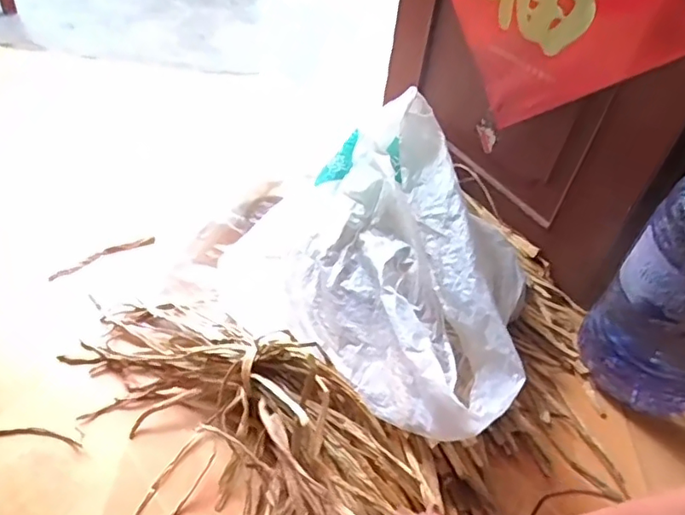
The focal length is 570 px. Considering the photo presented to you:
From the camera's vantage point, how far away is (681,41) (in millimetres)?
762

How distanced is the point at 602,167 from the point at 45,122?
4.001 feet

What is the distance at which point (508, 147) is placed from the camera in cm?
110.7

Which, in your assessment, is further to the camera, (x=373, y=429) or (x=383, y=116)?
(x=383, y=116)

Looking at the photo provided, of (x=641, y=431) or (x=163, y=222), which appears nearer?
(x=641, y=431)

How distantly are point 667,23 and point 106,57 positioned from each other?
137.7cm

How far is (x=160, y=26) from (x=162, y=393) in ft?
3.965

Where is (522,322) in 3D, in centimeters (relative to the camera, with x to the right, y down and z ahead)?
(32.6, 11.8, 103.0)

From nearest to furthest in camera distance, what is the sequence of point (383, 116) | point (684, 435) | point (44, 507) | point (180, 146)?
point (44, 507), point (684, 435), point (383, 116), point (180, 146)

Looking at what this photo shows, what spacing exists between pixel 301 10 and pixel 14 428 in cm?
133.9

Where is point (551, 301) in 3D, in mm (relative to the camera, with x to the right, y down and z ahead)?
(396, 83, 1076)

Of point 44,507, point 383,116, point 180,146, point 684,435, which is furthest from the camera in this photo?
point 180,146

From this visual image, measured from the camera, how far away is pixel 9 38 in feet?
5.306

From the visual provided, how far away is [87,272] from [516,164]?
827 millimetres

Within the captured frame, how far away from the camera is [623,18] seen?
823 millimetres

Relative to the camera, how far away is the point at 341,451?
0.775m

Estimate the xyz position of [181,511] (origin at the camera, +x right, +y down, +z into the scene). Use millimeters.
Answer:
(-216, 341, 767)

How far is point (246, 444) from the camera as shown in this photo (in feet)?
2.676

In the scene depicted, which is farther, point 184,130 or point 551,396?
point 184,130

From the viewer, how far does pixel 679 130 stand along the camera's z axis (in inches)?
35.08

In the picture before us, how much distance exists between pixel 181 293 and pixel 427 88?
65.7 cm

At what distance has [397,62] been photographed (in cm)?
125.5

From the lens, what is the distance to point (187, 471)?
0.799m
